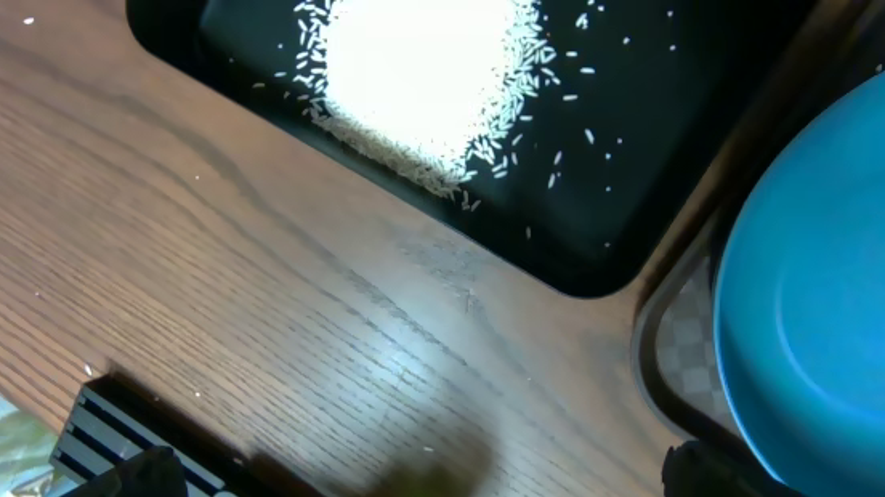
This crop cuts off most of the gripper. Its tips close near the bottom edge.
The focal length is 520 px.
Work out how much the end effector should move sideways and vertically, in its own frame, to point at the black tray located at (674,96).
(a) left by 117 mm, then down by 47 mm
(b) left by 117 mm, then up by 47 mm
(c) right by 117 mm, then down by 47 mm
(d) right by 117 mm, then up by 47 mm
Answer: d
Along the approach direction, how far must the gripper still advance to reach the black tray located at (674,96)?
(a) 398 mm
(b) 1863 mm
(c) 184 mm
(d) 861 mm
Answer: c
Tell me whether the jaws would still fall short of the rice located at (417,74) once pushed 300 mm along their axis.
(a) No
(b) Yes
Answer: a
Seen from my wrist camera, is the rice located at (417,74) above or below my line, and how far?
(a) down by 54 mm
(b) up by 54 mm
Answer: b
